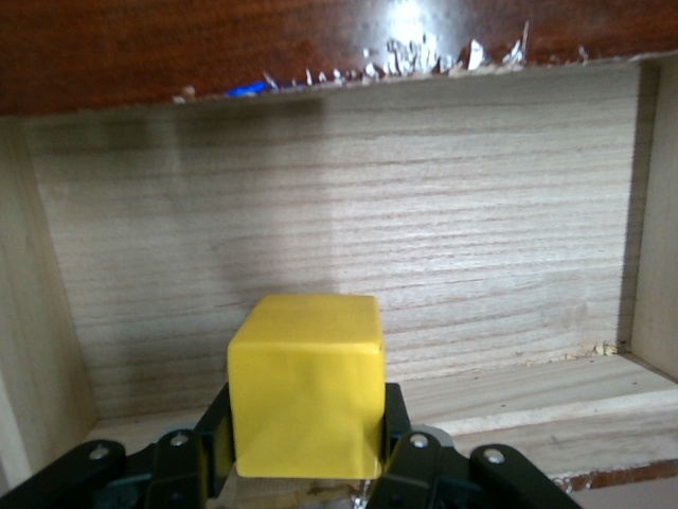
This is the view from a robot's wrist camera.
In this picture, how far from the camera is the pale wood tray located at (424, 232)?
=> Approx. 21.1 centimetres
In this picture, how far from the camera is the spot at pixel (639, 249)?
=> Approx. 22.5 centimetres
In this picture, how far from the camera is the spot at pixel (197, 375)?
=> Approx. 21.5 centimetres
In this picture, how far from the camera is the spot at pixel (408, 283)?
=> Approx. 21.6 centimetres
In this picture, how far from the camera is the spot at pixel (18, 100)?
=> Approx. 10.2 centimetres
